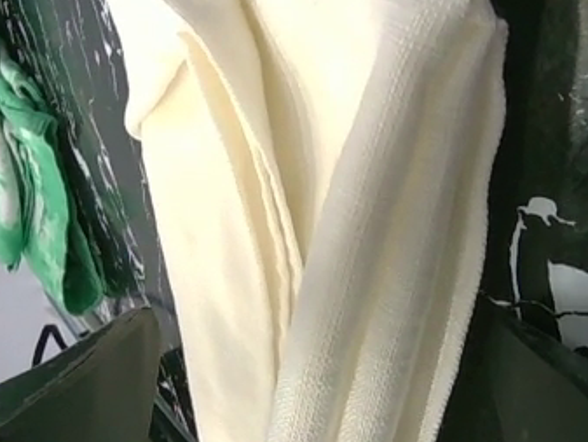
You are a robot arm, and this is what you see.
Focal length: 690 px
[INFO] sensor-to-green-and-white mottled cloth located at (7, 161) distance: 51.4cm.
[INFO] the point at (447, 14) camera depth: 10.4cm.
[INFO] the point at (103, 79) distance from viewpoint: 33.6cm.
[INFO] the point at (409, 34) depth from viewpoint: 10.5cm.
